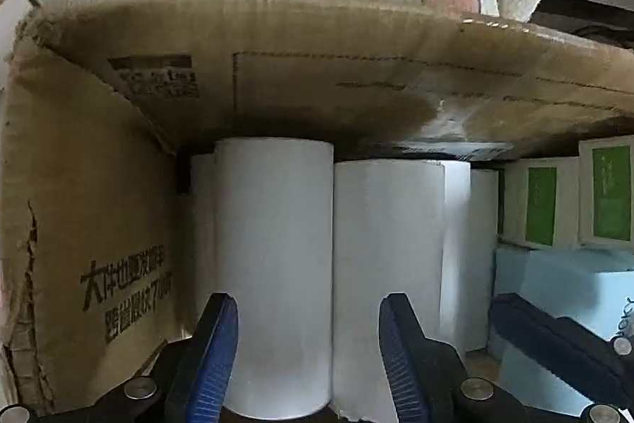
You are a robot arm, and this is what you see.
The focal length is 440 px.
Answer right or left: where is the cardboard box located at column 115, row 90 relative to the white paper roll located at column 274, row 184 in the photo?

left

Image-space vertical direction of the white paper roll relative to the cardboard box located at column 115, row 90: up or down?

down

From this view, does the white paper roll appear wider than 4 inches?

no

